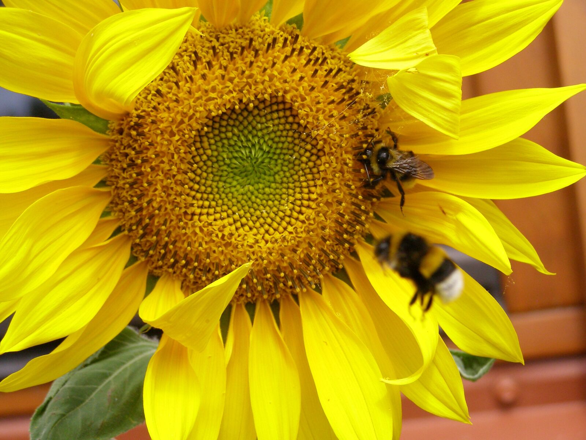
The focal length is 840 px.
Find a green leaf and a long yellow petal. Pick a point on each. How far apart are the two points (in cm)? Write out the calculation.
Green leaf: pixel (78, 116), depth ≈ 17.8 cm
Long yellow petal: pixel (400, 301), depth ≈ 18.3 cm
Gap across the image ≈ 7.9 cm
Depth gap = 18.3 - 17.8 = 0.5 cm
Total distance = √(gap across the image² + depth gap²) = √(7.9² + 0.5²) = 7.9 cm
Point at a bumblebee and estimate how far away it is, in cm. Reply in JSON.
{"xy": [421, 267], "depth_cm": 17.0}
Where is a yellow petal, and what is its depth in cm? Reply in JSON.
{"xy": [448, 225], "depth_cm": 18.2}
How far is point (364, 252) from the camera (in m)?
0.20
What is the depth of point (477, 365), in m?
0.21
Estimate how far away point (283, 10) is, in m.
0.18
